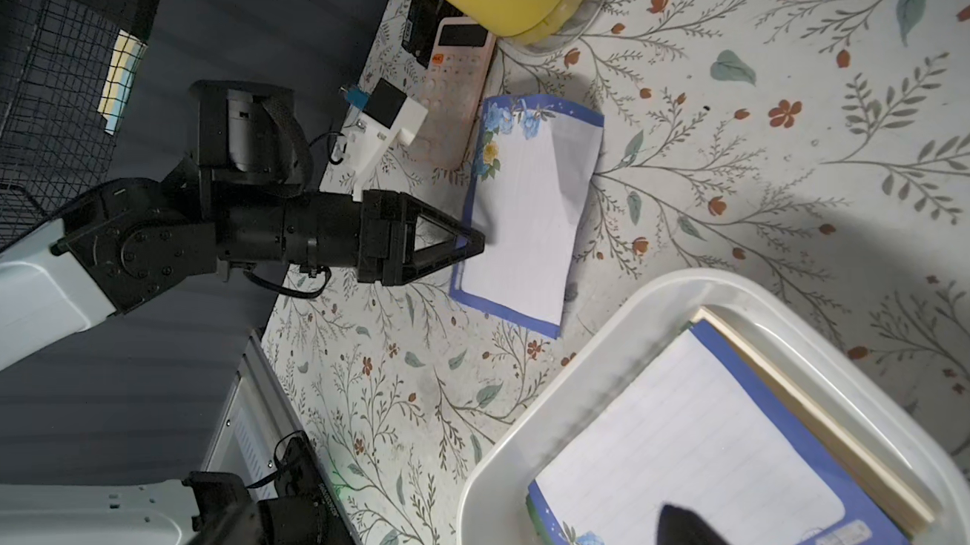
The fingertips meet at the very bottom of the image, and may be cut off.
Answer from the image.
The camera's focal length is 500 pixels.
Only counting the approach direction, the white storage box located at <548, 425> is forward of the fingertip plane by 174 millimeters.
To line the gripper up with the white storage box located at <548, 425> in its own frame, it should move 53 millimeters to the right and 145 millimeters down.
